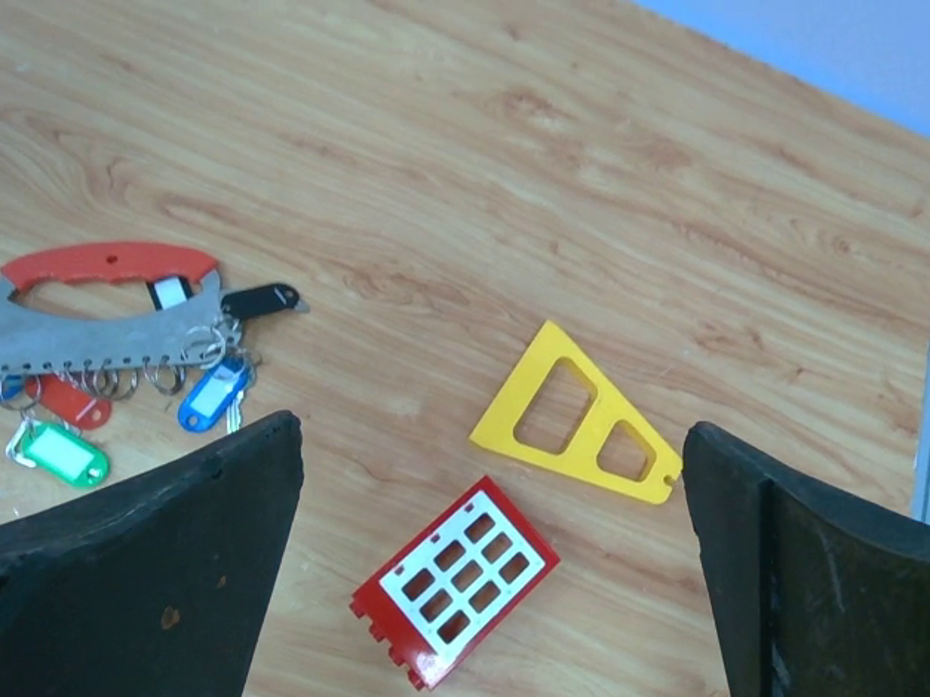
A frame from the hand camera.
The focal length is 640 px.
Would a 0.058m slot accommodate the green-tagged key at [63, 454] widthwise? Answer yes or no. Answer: yes
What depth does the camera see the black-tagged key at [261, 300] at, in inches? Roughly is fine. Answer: 15in
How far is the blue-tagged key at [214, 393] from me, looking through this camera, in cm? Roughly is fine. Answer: 37cm
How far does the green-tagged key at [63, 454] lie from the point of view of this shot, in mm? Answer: 346mm
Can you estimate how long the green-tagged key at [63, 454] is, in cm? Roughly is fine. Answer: 5cm
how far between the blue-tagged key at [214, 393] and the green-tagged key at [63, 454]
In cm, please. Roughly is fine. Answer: 8cm
